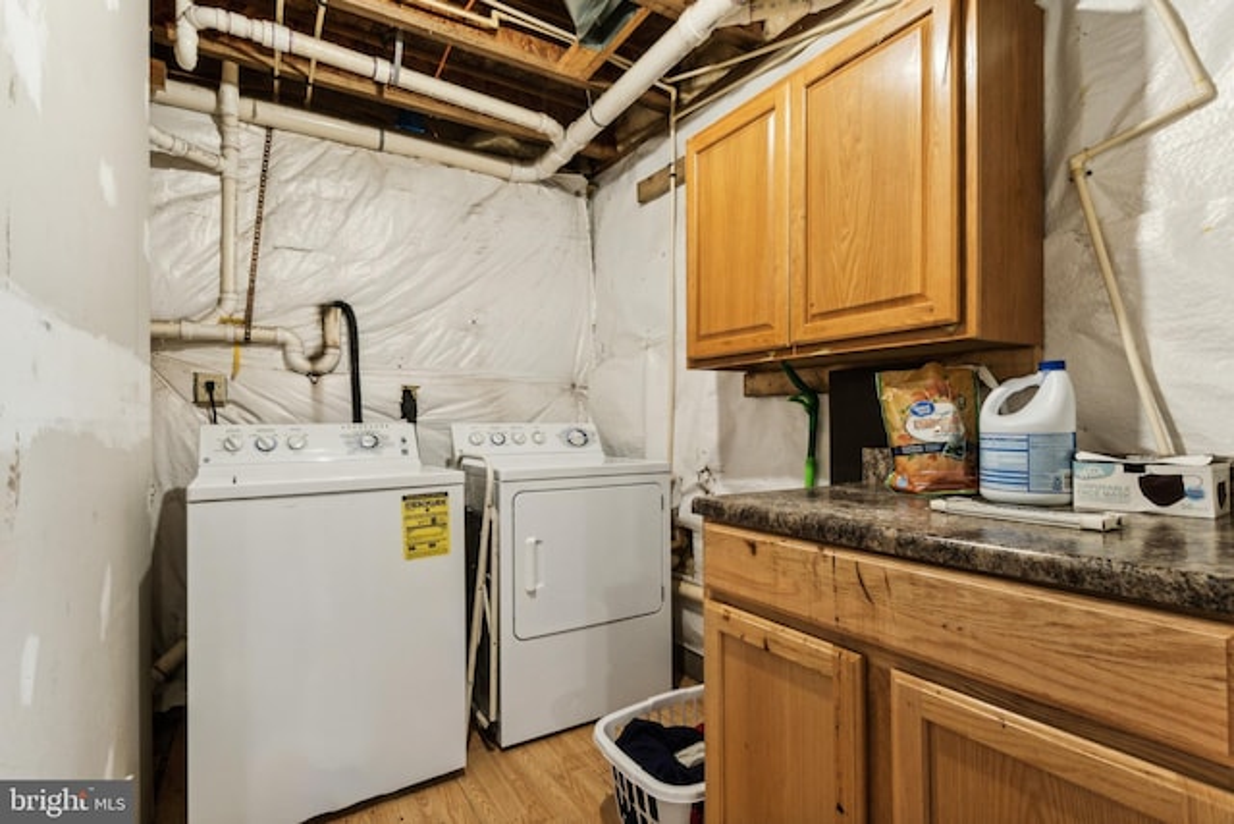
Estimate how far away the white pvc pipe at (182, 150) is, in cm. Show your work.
Edge pixels: (148, 136), (224, 167)
True size ≈ 29.4 cm
Size in the image = sqrt((224 - 148)^2 + (167 - 136)^2) = 82 px
Focal length ≈ 580 px
Depth = focal length * true size / size in the image = 580 * 29.4 / 82 = 208.0 cm
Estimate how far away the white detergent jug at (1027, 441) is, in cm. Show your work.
Edge pixels: (1044, 360), (1041, 506)
True size ≈ 27.8 cm
Size in the image = sqrt((1044 - 1041)^2 + (506 - 360)^2) = 146 px
Depth = focal length * true size / size in the image = 580 * 27.8 / 146 = 110.4 cm
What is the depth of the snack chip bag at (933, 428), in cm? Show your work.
Edge pixels: (931, 362), (931, 494)
True size ≈ 31.1 cm
Size in the image = 494 - 362 = 132 px
Depth = focal length * true size / size in the image = 580 * 31.1 / 132 = 136.7 cm
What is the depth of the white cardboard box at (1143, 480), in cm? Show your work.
Edge pixels: (1072, 479), (1233, 484)
True size ≈ 28.2 cm
Size in the image = sqrt((1233 - 1072)^2 + (484 - 479)^2) = 161 px
Depth = focal length * true size / size in the image = 580 * 28.2 / 161 = 101.6 cm
